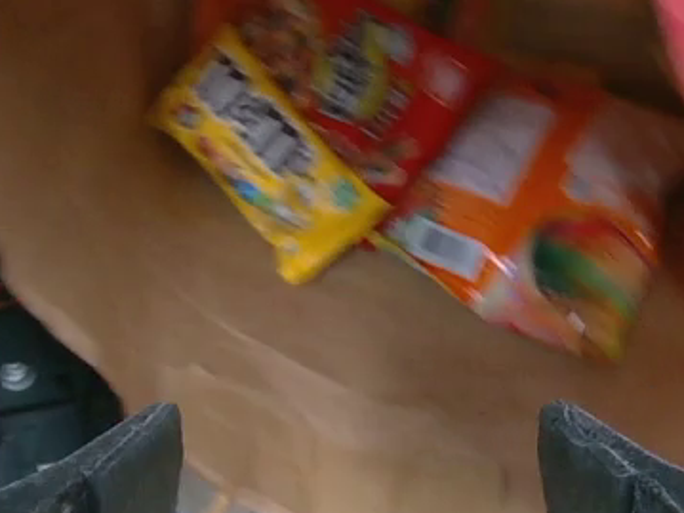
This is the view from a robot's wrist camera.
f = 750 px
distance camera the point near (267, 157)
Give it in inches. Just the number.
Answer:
14.4
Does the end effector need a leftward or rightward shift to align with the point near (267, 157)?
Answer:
left
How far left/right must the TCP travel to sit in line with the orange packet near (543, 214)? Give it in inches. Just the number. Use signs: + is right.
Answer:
+3.4
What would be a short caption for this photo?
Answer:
Colourful packets on a brown surface
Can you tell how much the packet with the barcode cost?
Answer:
No, I can't tell its price from this photo.
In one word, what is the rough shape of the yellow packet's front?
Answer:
Rectangular
